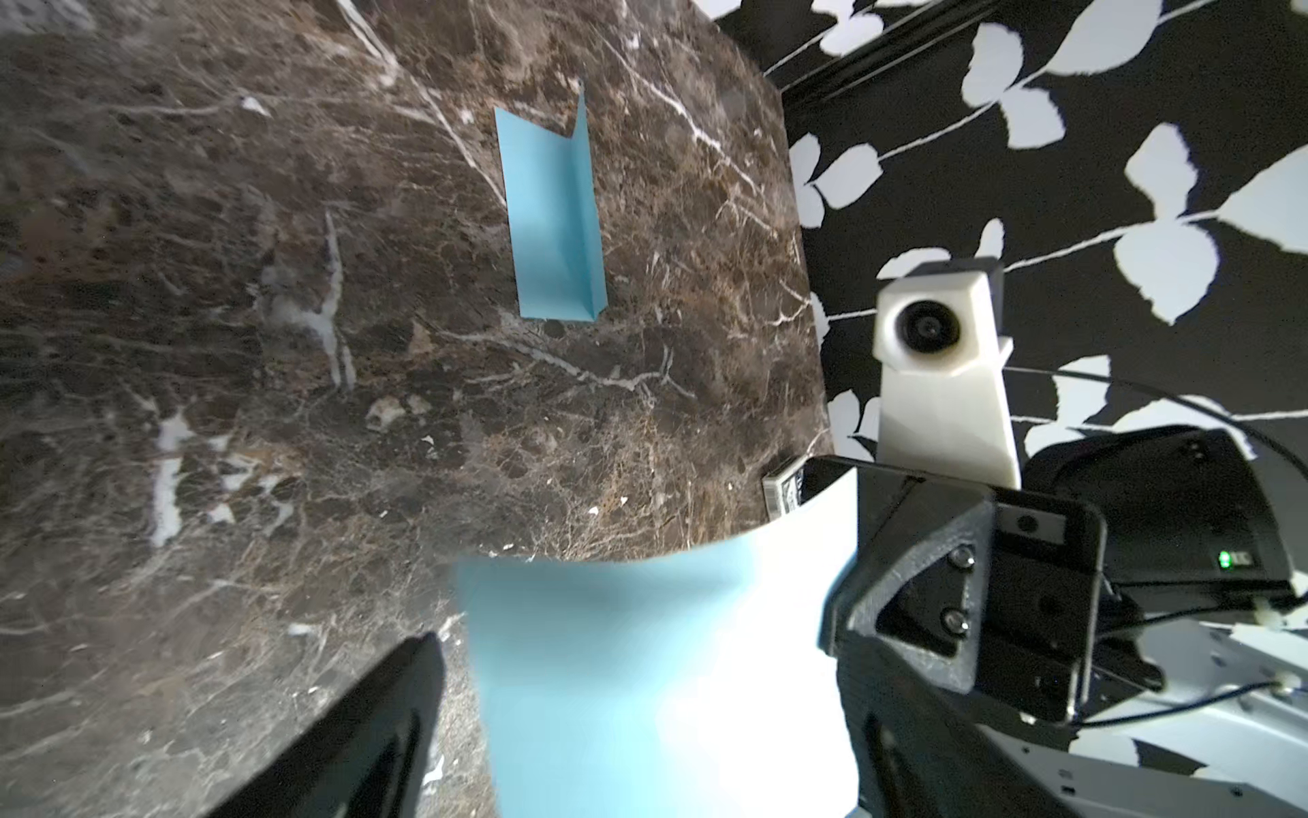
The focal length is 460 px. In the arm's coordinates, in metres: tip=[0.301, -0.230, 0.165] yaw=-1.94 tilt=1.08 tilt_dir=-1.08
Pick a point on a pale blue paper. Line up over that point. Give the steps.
Pale blue paper: pixel (547, 160)
Where the gripper would land: (360, 594)
Gap right in the picture ≈ 0.074 m
Gap up in the picture ≈ 0.241 m
Picture right, in the arm's axes = (cos(yaw), sin(yaw)) = (cos(-1.94), sin(-1.94)) = (-0.361, -0.933)
Picture up, in the arm's axes = (-sin(yaw), cos(yaw)) = (0.933, -0.361)
Move = gap right × picture right + gap up × picture up = 0.074 × (-0.361, -0.933) + 0.241 × (0.933, -0.361) = (0.198, -0.156) m
Goal = tip + move = (0.301, -0.230) + (0.198, -0.156) = (0.499, -0.386) m
Distance to move = √(0.198² + (-0.156)²) = 0.252 m
Lined up before moving (within 0.02 m)? 0.252 ≥ 0.02, so no
